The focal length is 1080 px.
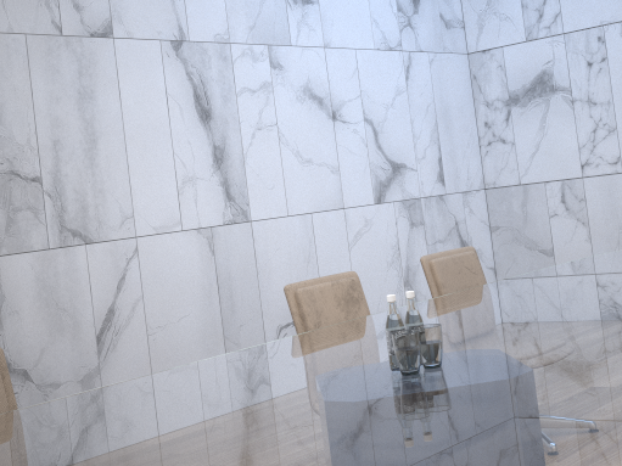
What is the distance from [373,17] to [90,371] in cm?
383

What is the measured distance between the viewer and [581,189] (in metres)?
9.11

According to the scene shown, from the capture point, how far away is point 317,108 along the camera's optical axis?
813cm

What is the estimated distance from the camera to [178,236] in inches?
278

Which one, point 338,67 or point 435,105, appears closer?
point 338,67

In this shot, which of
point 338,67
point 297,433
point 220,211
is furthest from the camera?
point 338,67

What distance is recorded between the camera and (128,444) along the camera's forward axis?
2.58 meters

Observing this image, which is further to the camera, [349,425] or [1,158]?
[1,158]

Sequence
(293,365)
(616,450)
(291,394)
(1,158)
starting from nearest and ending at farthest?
1. (616,450)
2. (291,394)
3. (293,365)
4. (1,158)

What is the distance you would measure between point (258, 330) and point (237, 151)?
4.06 feet

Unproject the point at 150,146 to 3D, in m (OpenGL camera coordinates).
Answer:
(-1.02, 0.55, -6.93)

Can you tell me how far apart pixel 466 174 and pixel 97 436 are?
716cm

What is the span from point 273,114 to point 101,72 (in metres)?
1.49

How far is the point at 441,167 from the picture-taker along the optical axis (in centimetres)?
927

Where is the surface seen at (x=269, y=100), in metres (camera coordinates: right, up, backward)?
(-0.30, 0.96, -7.76)

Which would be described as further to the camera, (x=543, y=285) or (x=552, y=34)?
(x=552, y=34)

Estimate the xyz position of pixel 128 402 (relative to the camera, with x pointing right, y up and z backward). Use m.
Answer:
(-0.52, -0.48, -3.18)

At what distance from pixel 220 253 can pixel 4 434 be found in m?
4.41

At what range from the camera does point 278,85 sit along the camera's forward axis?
7837mm

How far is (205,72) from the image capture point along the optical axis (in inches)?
288

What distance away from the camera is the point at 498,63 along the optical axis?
952 cm

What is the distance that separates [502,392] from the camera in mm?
2568

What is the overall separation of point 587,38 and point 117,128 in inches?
168
